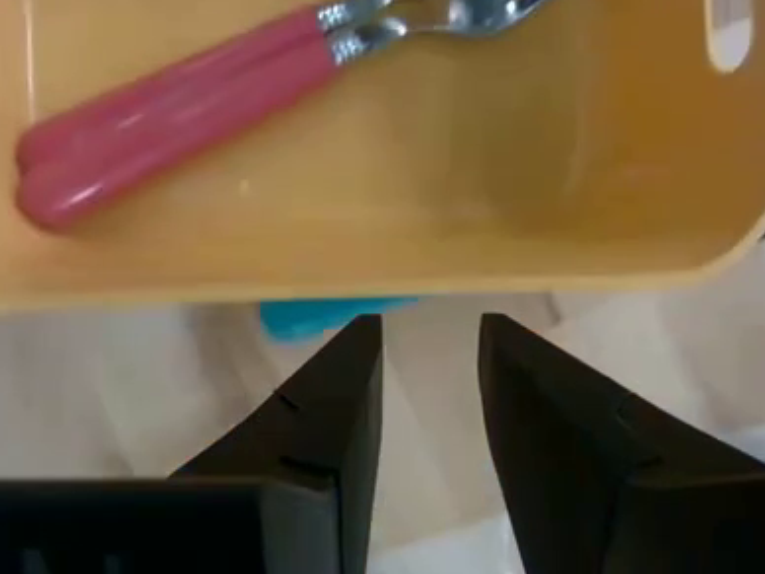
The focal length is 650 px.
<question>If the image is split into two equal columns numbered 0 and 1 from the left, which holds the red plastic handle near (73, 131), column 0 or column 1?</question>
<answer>column 0</answer>
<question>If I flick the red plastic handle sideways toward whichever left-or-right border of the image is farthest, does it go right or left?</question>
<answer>right</answer>
